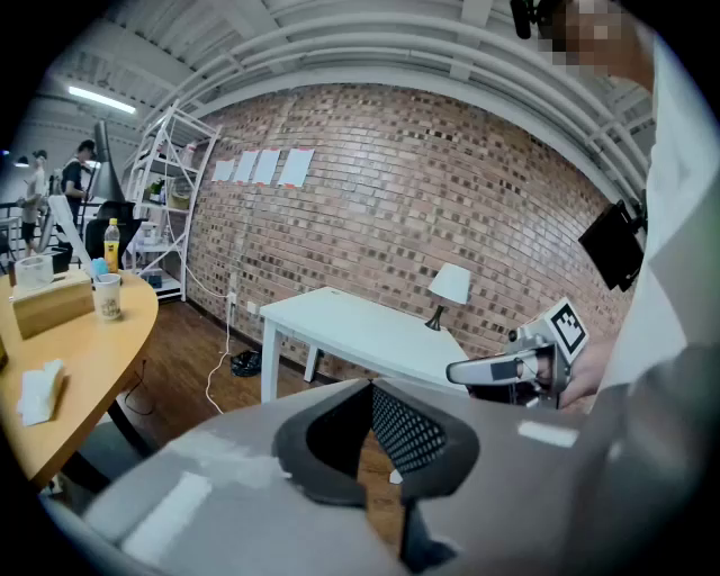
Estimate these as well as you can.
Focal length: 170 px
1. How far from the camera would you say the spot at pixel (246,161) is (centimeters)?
107.5
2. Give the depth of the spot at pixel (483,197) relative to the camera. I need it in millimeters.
843
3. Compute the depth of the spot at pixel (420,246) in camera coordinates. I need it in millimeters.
970
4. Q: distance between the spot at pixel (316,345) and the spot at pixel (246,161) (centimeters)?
167.9
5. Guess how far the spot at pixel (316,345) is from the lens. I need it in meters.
0.532
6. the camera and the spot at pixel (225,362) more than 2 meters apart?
no
